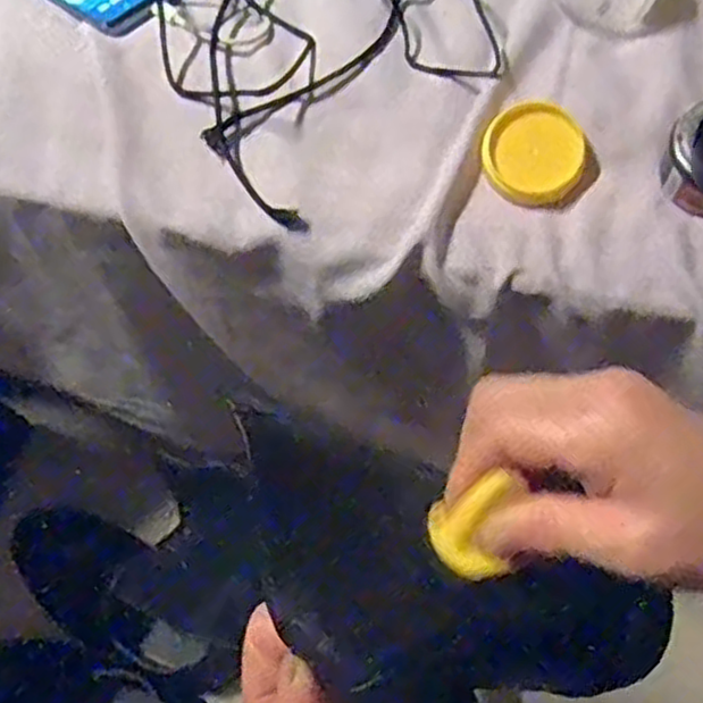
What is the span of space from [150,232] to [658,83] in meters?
0.304

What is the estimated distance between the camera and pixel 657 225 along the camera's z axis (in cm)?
42.0

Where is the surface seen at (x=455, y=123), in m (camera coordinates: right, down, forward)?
(0.059, -0.128, 0.445)

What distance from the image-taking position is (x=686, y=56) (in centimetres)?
44.5

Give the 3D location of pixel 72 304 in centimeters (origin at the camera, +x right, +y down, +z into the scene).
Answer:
(-19.4, -3.3, 58.6)

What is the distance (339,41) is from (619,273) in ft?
0.697

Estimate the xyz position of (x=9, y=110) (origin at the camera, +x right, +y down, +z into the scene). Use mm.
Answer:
(-195, -139, 481)

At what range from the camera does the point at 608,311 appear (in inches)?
16.74

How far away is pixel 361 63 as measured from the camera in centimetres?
46.7

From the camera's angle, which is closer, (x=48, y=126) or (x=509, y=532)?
(x=509, y=532)

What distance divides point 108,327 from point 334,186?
233 millimetres

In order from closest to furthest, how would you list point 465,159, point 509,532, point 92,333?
point 509,532
point 465,159
point 92,333

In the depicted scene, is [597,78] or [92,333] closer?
[597,78]

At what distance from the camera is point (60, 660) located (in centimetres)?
79.3

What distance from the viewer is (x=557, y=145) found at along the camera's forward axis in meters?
0.433

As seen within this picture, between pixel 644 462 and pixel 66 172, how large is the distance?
0.371 meters

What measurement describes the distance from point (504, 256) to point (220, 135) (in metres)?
0.176

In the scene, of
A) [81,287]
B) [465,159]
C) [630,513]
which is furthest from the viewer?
[81,287]

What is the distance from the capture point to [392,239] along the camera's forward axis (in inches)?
17.54

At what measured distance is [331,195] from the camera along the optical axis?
455 millimetres

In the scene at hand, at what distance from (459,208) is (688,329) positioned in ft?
0.460

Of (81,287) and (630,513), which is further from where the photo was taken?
(81,287)

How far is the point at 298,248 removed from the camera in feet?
1.500
